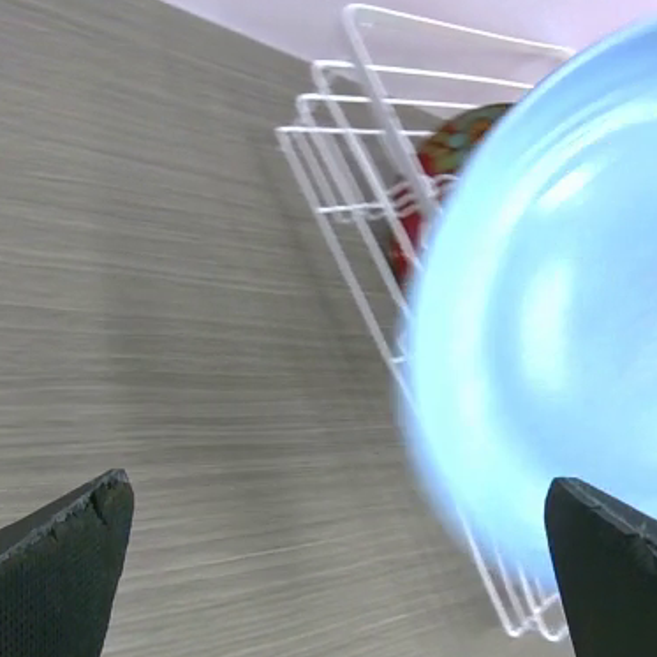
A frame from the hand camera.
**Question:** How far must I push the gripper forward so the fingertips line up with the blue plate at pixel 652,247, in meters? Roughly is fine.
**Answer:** 0.10 m

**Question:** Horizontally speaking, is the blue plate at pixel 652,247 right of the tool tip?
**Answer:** Yes

